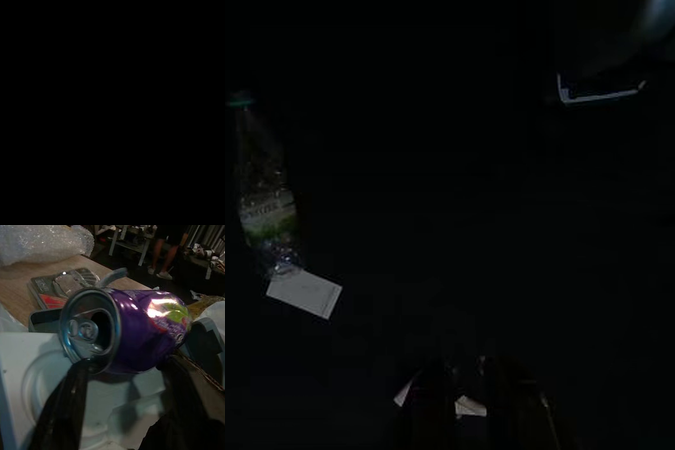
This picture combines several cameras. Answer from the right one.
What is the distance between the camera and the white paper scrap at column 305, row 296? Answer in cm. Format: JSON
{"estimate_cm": 60.3}
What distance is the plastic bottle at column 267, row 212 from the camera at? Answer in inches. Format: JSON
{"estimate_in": 21.6}
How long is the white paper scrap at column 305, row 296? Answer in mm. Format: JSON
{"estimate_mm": 78}
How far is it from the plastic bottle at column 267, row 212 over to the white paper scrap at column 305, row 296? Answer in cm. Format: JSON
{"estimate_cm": 10.8}
